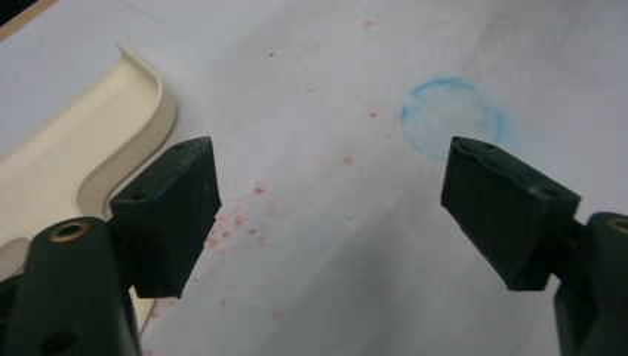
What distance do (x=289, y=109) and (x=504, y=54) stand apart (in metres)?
0.115

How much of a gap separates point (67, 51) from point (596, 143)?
0.366 meters

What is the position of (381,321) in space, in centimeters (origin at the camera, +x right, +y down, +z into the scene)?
(2.5, 5.3, 11.9)

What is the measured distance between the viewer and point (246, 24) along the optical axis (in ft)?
0.750

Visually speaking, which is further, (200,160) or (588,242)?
(200,160)

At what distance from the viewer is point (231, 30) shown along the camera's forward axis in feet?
0.751

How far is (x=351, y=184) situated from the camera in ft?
0.487

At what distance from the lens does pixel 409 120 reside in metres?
0.158

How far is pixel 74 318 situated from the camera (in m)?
0.051

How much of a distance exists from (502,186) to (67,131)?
0.836 ft

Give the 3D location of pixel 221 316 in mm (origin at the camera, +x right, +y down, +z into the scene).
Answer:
(-39, 57, 133)

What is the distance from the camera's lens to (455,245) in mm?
126

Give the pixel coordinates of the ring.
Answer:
(452,117)

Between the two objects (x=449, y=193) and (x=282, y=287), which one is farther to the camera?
(x=282, y=287)

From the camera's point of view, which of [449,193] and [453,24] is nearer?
[449,193]

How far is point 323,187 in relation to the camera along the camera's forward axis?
151 millimetres

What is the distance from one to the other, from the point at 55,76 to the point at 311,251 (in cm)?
26.3

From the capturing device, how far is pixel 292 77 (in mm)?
191
